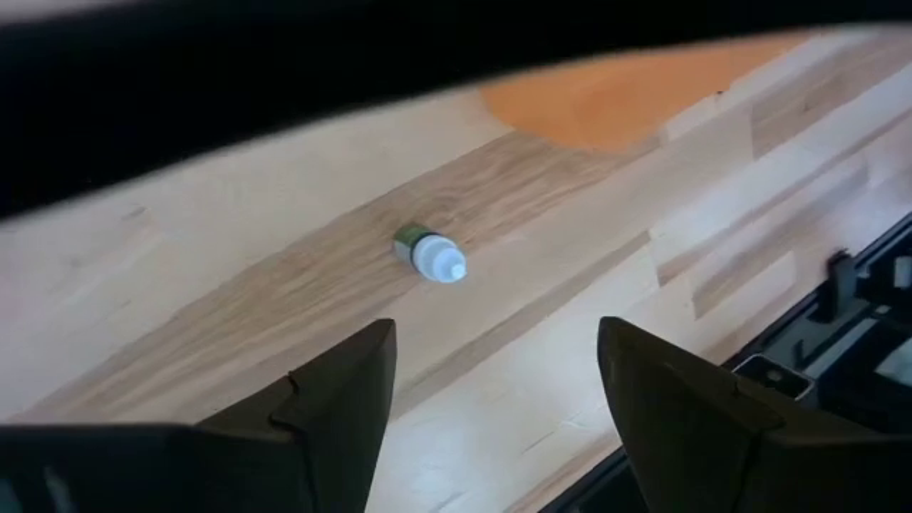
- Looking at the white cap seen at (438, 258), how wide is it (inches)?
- approx. 0.6 in
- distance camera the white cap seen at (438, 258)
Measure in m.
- approx. 0.180 m
